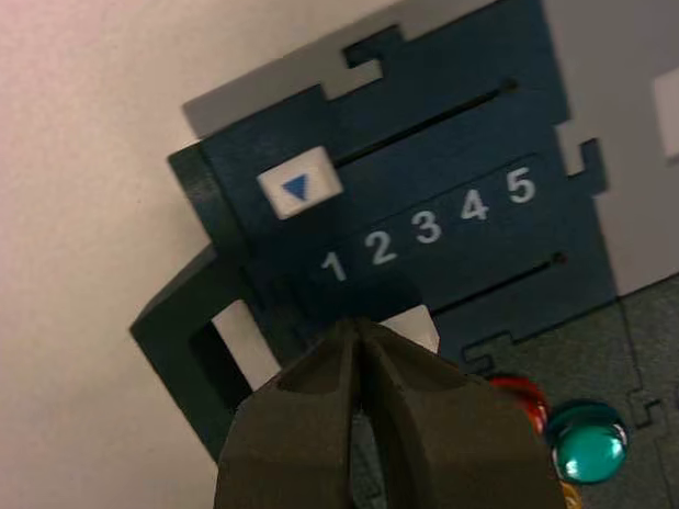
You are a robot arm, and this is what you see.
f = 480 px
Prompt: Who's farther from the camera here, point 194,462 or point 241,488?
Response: Point 194,462

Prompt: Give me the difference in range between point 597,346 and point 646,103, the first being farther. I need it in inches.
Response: Around 0.9 inches

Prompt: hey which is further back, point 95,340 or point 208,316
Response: Point 95,340

